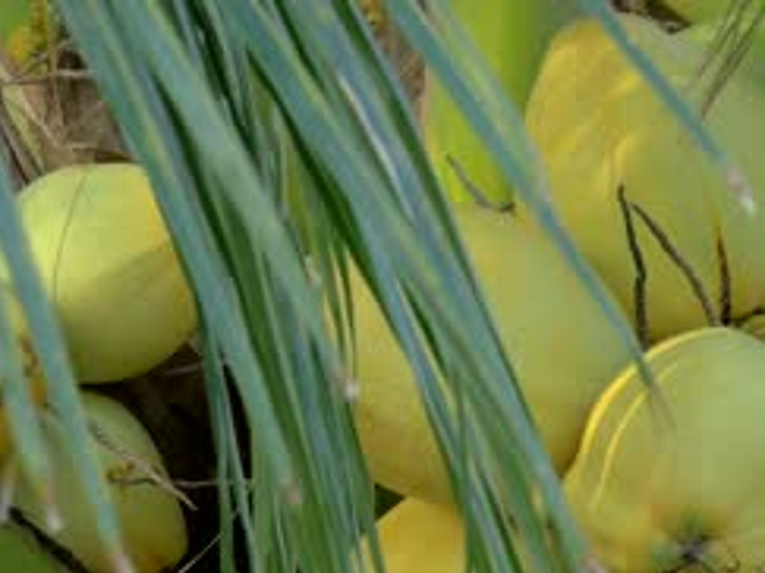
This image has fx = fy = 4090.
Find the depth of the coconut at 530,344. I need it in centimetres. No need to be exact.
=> Roughly 305 cm
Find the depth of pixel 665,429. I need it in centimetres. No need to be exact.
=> Roughly 297 cm
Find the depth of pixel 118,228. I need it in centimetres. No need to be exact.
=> Roughly 324 cm
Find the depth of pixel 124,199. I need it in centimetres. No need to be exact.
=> Roughly 325 cm
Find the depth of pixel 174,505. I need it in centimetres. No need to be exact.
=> Roughly 326 cm
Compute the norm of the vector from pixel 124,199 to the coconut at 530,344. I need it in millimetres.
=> Roughly 373 mm
